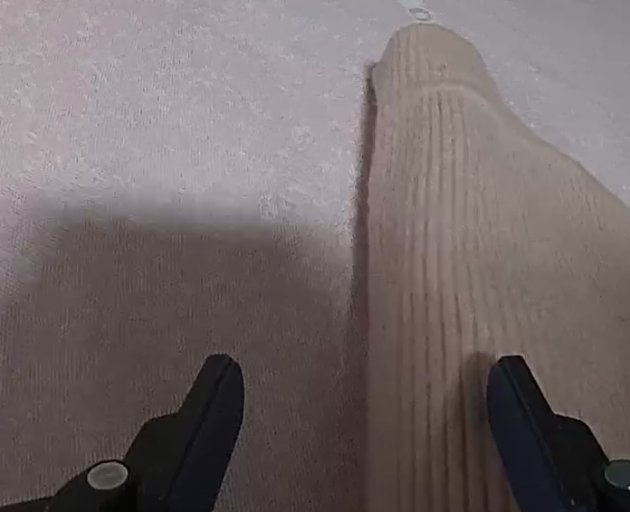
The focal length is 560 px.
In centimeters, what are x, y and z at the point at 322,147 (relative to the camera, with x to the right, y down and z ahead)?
(0.3, -4.4, 22.3)

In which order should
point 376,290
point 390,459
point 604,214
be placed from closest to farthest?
1. point 390,459
2. point 376,290
3. point 604,214

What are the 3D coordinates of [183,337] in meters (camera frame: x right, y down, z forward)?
(-0.038, 0.024, 0.158)

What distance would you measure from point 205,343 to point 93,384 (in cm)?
3.6

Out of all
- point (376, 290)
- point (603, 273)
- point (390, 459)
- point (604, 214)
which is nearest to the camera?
point (390, 459)

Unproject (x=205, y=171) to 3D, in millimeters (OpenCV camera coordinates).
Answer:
(-39, -29, 192)

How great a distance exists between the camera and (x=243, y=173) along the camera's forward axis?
199 mm

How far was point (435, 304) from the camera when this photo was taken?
15.3 centimetres

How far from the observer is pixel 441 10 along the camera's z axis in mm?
342

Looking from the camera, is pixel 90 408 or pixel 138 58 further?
pixel 138 58

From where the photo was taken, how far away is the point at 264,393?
6.25 inches

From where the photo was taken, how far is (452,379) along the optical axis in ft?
0.45

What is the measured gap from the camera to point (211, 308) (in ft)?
0.55

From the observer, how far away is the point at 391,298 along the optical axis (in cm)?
16.1

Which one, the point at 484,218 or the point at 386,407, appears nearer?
the point at 386,407

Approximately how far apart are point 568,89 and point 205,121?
28.9 cm

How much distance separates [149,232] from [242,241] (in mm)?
31

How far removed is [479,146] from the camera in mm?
197

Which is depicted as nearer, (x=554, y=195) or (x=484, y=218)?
(x=484, y=218)

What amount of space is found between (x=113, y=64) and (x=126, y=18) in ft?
0.11

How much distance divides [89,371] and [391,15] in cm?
26.4

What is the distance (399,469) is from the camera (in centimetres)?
13.0

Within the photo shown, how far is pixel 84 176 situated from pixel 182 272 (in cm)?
4.6
